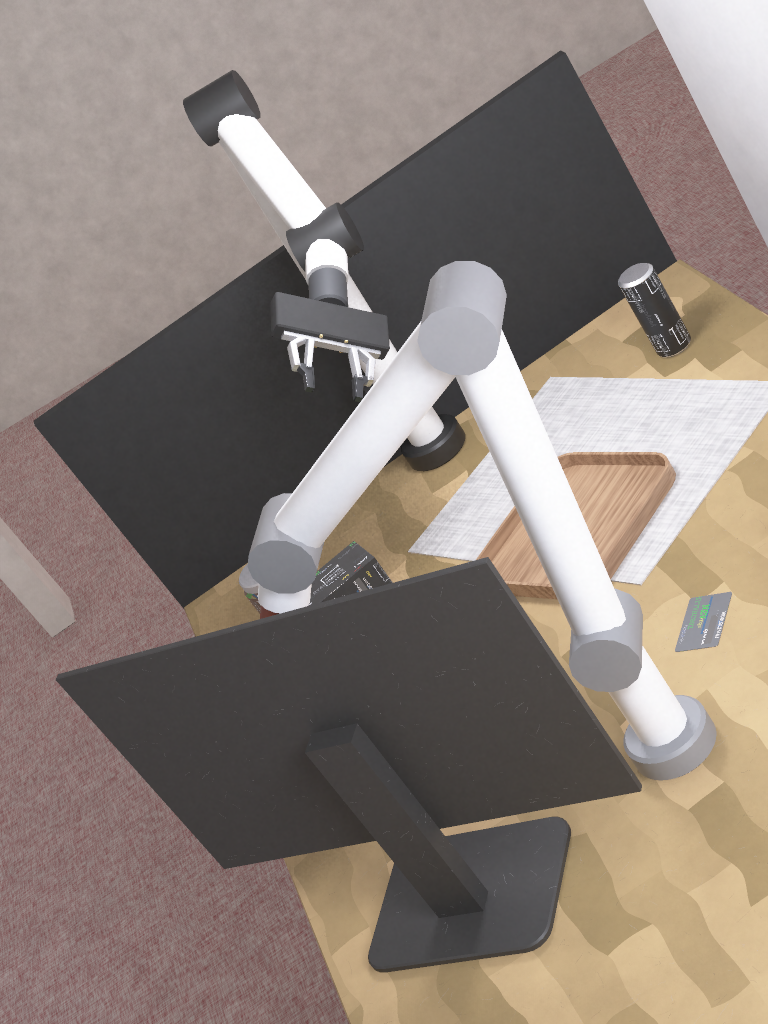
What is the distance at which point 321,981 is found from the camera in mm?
2977

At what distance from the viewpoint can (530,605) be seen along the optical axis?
218.3 centimetres

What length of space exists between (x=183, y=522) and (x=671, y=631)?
924 millimetres

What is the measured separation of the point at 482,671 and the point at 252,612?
3.160 ft

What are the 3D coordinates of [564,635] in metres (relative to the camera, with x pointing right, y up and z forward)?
(0.218, -0.149, 2.102)

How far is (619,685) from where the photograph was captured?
175.6cm

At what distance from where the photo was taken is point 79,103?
5229 mm

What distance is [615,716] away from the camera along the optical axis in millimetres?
1944

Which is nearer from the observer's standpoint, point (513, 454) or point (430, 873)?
point (513, 454)

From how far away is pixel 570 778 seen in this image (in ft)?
5.505

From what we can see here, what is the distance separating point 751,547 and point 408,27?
3561 mm

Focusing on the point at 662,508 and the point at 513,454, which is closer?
the point at 513,454

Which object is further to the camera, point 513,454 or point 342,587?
point 342,587

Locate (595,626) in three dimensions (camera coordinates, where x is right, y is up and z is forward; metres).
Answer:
(0.210, -0.114, 1.726)

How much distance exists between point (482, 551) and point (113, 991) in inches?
56.42

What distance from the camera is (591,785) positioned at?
1.677 metres

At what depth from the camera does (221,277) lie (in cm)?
556.4
